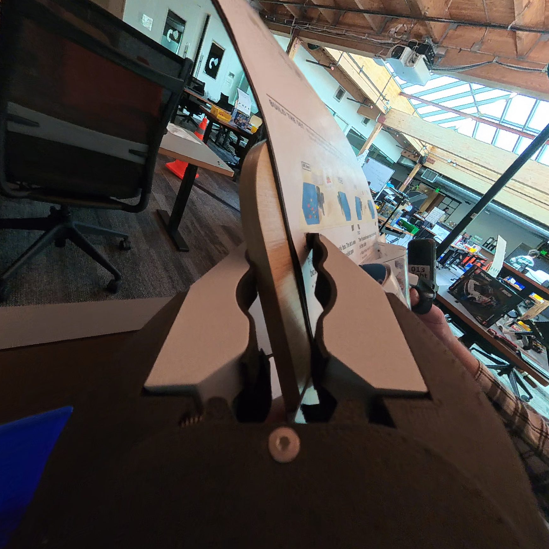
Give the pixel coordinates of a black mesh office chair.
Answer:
(80, 121)

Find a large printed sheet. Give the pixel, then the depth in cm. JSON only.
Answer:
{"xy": [317, 167], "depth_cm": 16.5}

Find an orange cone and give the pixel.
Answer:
[201,130]

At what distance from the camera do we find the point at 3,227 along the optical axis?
3.876 feet

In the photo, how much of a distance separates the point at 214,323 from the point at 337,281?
4.7cm

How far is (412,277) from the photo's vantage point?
0.363 m

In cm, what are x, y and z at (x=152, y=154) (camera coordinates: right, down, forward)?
(-51.0, -51.3, 108.7)

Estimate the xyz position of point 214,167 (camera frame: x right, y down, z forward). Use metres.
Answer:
(-0.341, -0.632, 1.486)

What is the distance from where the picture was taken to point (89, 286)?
1288 mm

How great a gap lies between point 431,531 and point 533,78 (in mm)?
5140

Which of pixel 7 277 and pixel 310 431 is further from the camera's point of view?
pixel 7 277

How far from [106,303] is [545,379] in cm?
197.1

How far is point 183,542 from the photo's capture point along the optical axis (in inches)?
1.59

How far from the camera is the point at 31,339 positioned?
308 mm

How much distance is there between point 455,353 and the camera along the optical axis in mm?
398

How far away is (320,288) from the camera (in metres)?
0.106

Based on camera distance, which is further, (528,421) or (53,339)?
(528,421)

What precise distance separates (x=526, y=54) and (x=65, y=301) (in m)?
5.453

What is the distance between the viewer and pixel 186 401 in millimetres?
63

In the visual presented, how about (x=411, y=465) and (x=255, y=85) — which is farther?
(x=255, y=85)
